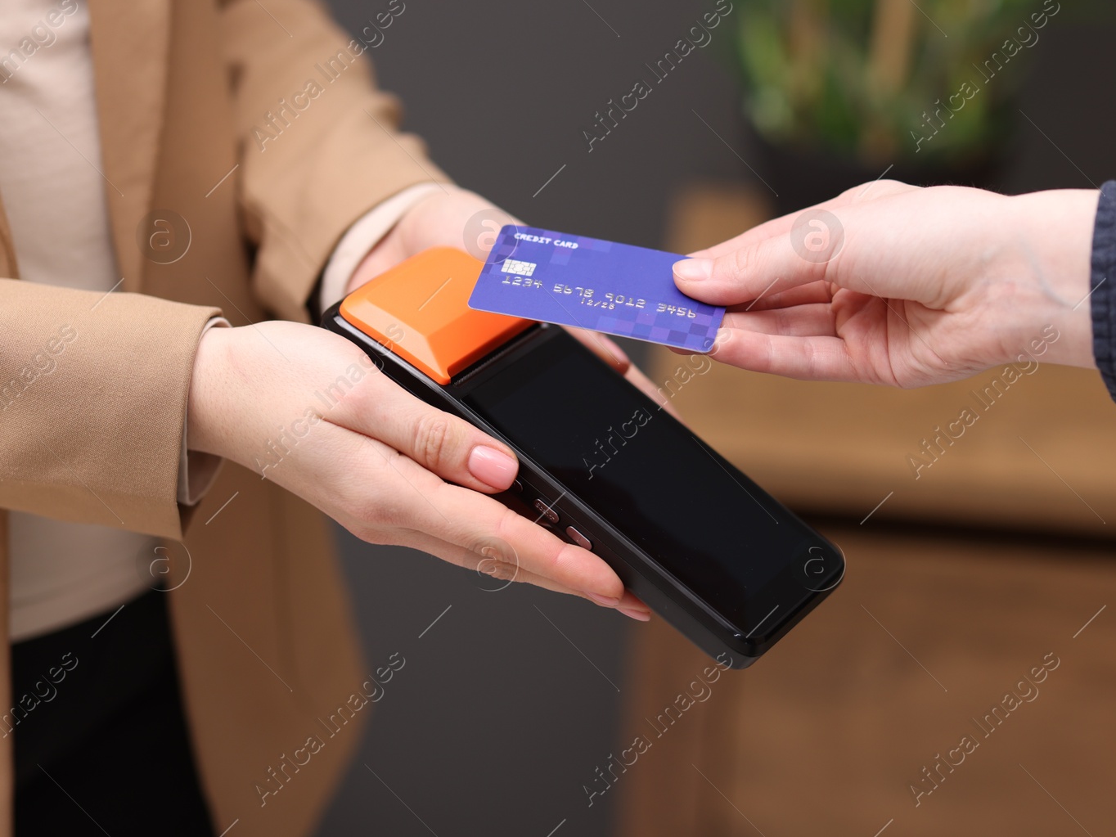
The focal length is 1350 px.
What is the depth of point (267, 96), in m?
0.532
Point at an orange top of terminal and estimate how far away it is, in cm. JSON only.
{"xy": [429, 312], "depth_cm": 47.7}
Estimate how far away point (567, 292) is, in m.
0.470
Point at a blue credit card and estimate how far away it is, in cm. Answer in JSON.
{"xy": [592, 287], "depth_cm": 47.3}
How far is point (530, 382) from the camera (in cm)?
48.1
